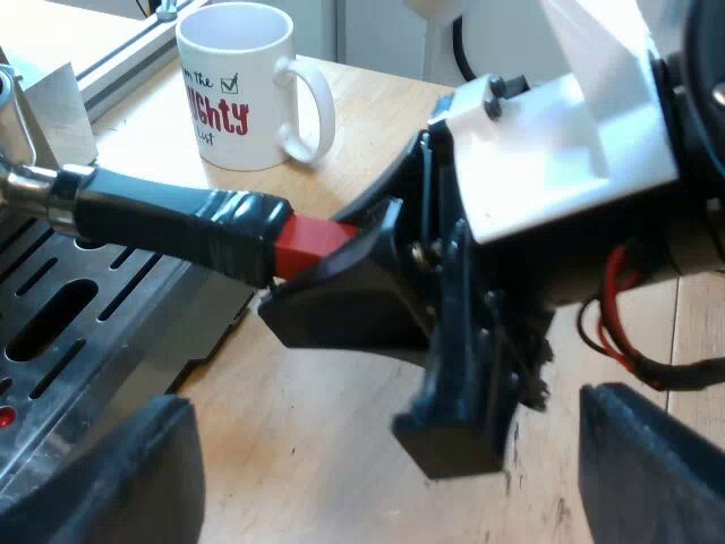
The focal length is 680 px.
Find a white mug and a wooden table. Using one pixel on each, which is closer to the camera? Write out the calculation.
White mug: pixel (237, 85), depth: about 46.9 cm
Wooden table: pixel (316, 453), depth: about 34.8 cm
Depths: 34.8 < 46.9
Closer to the camera: wooden table
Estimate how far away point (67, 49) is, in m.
0.653
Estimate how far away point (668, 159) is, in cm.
15.4
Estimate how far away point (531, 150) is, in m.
0.175
